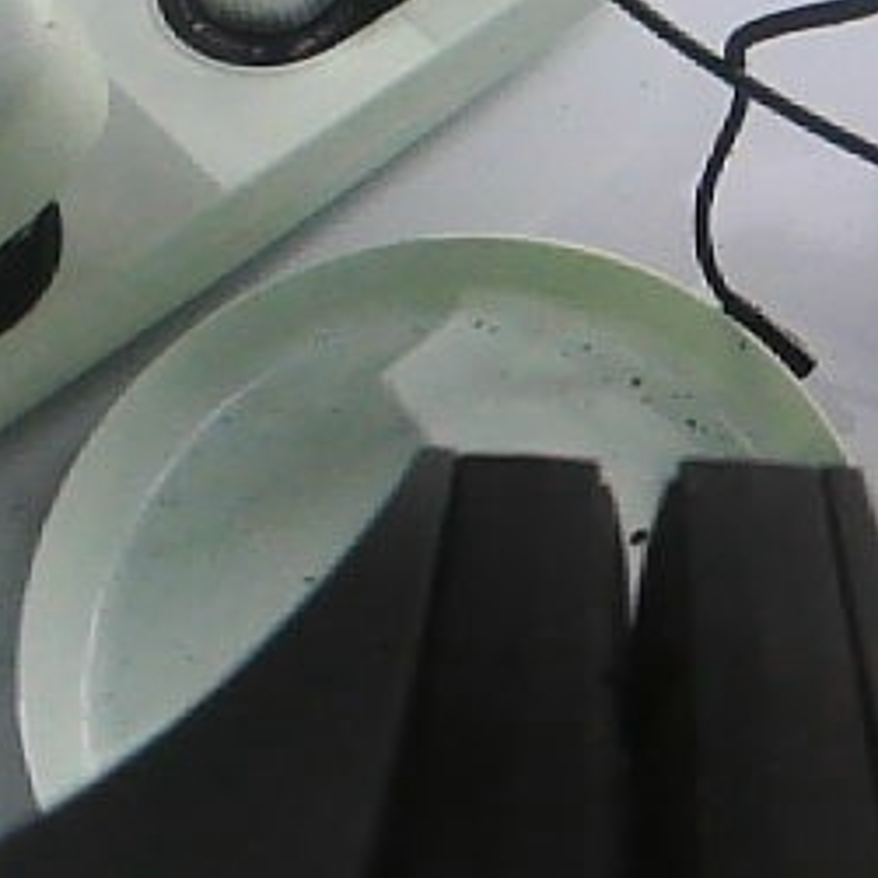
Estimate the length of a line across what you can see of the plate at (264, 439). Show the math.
Actual span ≈ 16.6 cm
Opposite edges: (26, 600), (706, 306)
Span in pixels = √((706 − 26)² + (600 − 306)²) = 741 px
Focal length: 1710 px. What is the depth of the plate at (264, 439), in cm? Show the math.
Distance from the camera = focal length × actual span ÷ span in pixels = 1710 × 16.6 ÷ 741 = 38.3 cm
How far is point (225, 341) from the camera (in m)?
0.41
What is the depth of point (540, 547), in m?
0.10
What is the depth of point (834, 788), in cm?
8.0
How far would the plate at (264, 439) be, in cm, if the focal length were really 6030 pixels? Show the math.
Distance from the camera = focal length × actual span ÷ span in pixels = 6030 × 16.6 ÷ 741 = 135.1 cm
